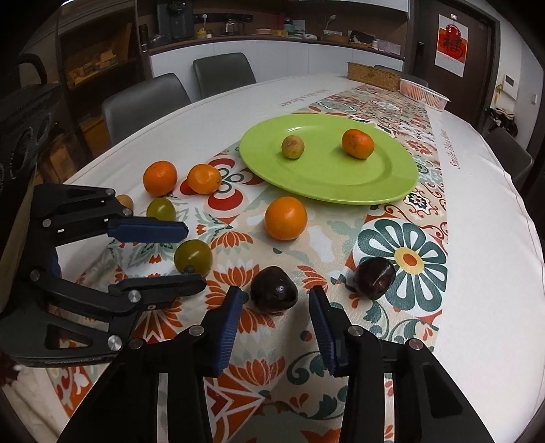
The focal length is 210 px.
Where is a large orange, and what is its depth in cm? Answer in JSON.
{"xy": [286, 213], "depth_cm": 14.8}
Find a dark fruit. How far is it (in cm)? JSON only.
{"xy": [273, 292], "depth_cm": 11.6}
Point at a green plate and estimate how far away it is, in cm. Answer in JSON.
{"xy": [326, 174], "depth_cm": 21.2}
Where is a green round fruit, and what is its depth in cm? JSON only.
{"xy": [193, 254], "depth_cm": 13.0}
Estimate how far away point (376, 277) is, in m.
0.119
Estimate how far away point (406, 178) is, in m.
0.191
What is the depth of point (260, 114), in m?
0.357
